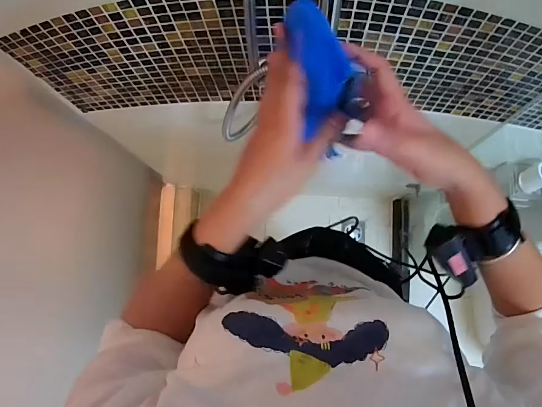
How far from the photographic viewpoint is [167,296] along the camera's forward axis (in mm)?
350

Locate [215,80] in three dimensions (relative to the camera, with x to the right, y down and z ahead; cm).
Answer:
(-9.7, -21.1, 60.8)

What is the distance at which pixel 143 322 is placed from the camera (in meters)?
0.347

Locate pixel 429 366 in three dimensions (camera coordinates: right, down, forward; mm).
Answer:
(117, 118, 238)

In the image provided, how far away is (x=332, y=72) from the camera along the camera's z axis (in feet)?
0.908

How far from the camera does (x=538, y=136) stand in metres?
0.792

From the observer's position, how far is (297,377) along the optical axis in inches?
9.07

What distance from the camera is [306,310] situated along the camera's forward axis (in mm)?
283

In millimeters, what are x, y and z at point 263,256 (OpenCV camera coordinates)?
(-7, 49, 344)

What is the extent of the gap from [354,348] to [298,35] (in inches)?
9.97

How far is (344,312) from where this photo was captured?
0.282m

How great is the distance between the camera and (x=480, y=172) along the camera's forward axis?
0.281m

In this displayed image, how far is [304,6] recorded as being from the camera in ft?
0.966
